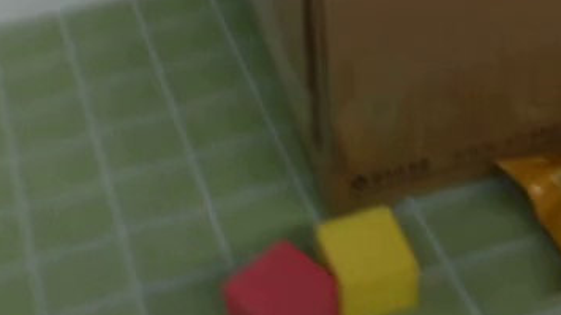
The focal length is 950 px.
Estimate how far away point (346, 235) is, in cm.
43.0
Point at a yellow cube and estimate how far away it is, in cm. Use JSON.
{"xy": [367, 254], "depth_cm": 42.1}
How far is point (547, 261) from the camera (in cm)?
44.7
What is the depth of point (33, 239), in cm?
50.3
